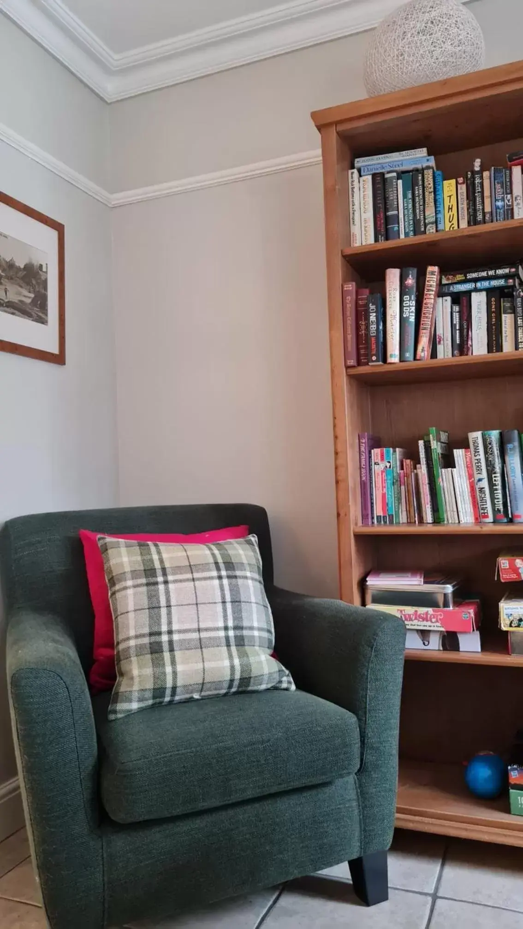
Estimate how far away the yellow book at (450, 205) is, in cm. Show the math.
Edge pixels: (449, 179), (451, 230)
Real size: about 14.0 cm
Apparent size = sqrt((451 - 449)^2 + (230 - 179)^2) = 51 px
Focal length: about 700 px
Depth = focal length * real size / apparent size = 700 * 14.0 / 51 = 192.2 cm
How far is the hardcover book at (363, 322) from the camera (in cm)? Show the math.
Edge pixels: (363, 288), (362, 366)
Real size: about 21.5 cm
Apparent size = sqrt((363 - 362)^2 + (366 - 288)^2) = 78 px
Depth = focal length * real size / apparent size = 700 * 21.5 / 78 = 192.9 cm
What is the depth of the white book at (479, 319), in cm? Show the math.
Edge pixels: (478, 292), (479, 355)
Real size: about 17.1 cm
Apparent size = sqrt((479 - 478)^2 + (355 - 292)^2) = 63 px
Depth = focal length * real size / apparent size = 700 * 17.1 / 63 = 190.0 cm
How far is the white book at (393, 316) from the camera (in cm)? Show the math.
Edge pixels: (392, 268), (392, 363)
Real size: about 25.9 cm
Apparent size = 363 - 268 = 95 px
Depth = focal length * real size / apparent size = 700 * 25.9 / 95 = 190.8 cm
